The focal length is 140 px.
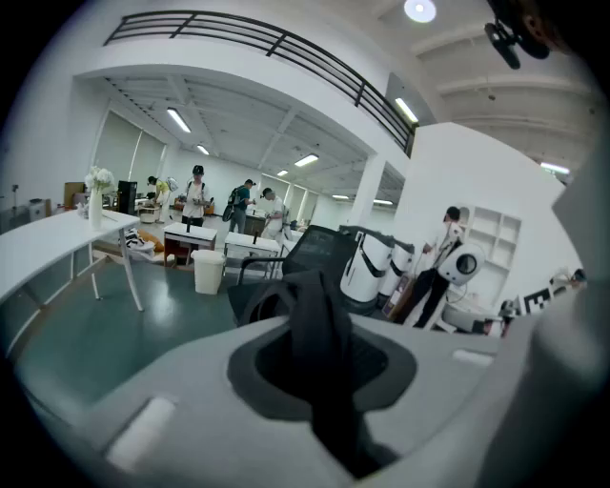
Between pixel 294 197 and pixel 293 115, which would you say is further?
pixel 294 197

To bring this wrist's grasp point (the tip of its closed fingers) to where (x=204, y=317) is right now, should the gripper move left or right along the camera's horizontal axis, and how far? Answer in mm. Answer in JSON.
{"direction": "left", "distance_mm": 914}

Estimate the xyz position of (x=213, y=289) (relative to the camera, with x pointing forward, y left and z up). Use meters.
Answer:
(1.287, 1.009, -0.484)

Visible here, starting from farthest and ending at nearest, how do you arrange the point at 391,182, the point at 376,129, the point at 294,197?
the point at 294,197 > the point at 391,182 > the point at 376,129

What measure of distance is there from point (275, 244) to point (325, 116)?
191.2cm

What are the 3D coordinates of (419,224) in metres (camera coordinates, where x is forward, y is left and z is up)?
(2.177, -1.917, 0.320)

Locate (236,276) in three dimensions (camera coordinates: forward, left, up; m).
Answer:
(1.879, 1.043, -0.486)

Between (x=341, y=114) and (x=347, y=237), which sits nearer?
(x=347, y=237)

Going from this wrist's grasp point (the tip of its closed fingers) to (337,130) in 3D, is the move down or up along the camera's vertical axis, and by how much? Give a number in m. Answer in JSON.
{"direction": "up", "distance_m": 1.737}

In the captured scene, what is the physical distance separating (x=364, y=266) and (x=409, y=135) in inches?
129.09

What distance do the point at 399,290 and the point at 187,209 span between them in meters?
3.560

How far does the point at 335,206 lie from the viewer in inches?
218.30

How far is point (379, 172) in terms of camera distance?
7.229 feet

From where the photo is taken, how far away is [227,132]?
2.862 m

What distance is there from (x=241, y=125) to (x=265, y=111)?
965 millimetres

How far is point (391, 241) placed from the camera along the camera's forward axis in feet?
5.360

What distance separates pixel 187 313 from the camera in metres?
0.937

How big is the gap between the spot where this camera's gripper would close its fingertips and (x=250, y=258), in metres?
0.933

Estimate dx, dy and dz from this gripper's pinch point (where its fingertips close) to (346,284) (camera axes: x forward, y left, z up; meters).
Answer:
(1.608, -0.434, -0.466)

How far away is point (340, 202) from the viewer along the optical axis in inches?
216.73

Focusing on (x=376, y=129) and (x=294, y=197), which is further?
(x=294, y=197)

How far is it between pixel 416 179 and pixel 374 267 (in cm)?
213.3

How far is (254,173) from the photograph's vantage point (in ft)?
16.608

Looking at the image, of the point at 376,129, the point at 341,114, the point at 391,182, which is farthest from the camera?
the point at 391,182

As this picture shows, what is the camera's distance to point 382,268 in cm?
163.7

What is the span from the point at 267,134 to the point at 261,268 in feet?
9.881

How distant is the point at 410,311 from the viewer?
1.387m
